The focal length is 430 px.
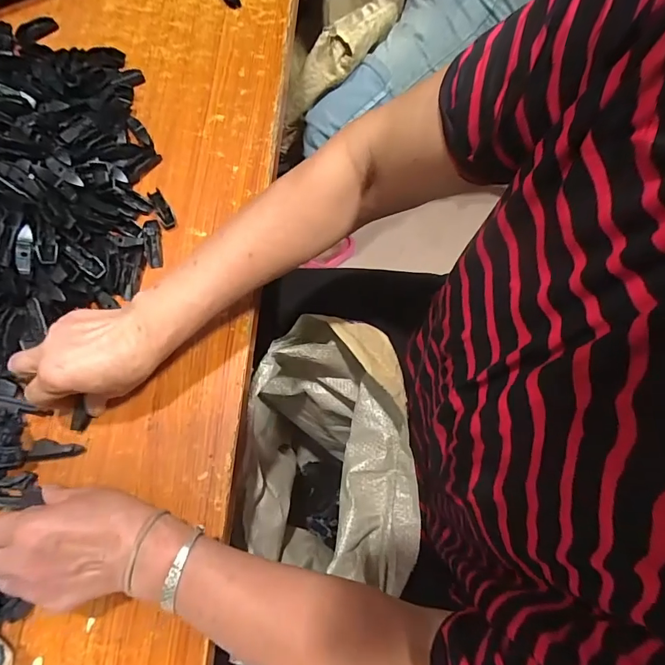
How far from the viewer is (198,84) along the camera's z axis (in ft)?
1.74

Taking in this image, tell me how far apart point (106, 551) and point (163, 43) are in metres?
0.58

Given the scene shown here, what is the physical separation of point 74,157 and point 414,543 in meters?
0.55

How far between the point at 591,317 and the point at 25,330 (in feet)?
1.55

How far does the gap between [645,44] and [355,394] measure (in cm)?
44.0

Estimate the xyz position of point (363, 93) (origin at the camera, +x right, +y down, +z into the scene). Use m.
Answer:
(0.050, -0.389, 0.696)

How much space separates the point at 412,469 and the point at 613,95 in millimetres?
350

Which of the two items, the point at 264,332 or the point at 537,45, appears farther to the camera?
the point at 264,332

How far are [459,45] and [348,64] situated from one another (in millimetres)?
184

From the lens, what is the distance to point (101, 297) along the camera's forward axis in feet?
1.42

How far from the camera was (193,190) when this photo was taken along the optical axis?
0.48 metres

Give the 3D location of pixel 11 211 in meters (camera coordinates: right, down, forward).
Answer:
(-0.313, -0.118, 0.417)

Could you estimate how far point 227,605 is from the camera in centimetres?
29.7

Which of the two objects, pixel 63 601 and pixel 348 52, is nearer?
pixel 63 601

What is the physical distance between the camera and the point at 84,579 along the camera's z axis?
30.7cm

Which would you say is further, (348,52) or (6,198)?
(348,52)

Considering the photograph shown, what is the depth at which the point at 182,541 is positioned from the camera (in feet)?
1.05

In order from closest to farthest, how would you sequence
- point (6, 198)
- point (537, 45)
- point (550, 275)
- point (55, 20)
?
point (537, 45)
point (550, 275)
point (6, 198)
point (55, 20)

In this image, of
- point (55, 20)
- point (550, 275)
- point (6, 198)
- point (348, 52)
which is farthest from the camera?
point (348, 52)

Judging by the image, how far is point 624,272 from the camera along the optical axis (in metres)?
0.21

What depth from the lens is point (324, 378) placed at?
0.58m

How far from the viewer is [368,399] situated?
0.51 metres

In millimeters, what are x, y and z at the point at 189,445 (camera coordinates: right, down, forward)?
(-136, 108, 407)
